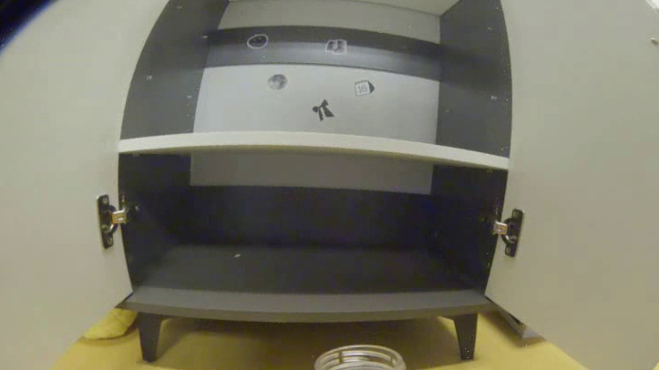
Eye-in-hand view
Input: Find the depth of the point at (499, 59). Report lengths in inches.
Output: The point at (499, 59) sits about 13 inches away.
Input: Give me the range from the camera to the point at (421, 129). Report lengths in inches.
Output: Estimated at 22 inches.
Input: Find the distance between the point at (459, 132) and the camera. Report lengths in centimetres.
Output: The point at (459, 132) sits about 46 centimetres away.
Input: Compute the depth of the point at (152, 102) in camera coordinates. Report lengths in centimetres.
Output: Maybe 35 centimetres.
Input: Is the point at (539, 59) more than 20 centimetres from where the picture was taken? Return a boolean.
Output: True
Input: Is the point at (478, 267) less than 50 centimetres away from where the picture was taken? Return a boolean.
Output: True
